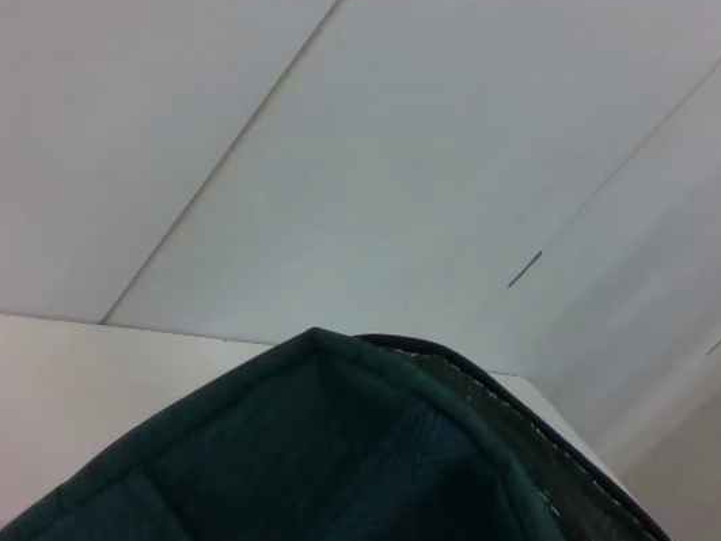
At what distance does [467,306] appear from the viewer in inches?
28.48

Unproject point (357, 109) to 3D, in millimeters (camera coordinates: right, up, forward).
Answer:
(-2, 89, 460)

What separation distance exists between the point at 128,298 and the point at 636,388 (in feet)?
3.281

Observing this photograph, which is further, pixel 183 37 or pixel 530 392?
pixel 530 392

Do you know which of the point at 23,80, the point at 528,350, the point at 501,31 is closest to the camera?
the point at 23,80

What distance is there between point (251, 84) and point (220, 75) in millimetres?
20

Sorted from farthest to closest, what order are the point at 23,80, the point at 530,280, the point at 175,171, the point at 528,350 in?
the point at 528,350 → the point at 530,280 → the point at 175,171 → the point at 23,80

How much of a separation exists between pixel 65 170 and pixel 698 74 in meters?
0.503

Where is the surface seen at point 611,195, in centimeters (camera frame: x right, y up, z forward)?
(21.9, 6.6, 72.7)

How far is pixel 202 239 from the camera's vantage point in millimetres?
464

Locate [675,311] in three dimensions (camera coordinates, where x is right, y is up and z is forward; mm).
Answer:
(417, -55, 1103)

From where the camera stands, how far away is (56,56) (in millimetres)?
337

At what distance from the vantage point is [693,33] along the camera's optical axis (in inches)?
24.10

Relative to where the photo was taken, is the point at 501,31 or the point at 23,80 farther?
the point at 501,31

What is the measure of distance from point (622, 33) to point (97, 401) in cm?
40.5

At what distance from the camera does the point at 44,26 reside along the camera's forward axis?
325mm

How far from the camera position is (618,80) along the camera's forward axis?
59.8 cm

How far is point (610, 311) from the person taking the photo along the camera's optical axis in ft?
3.118

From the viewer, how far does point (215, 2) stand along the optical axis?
0.361 meters

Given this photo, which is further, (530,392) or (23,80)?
(530,392)

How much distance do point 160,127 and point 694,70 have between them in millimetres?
447

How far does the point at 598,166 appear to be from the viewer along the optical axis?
67.5cm

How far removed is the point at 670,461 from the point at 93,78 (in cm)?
165.7
